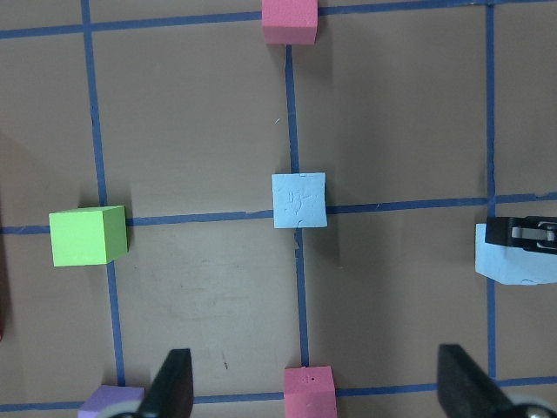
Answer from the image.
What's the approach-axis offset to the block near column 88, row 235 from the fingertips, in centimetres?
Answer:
~28.6 centimeters
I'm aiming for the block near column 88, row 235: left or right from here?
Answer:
Left
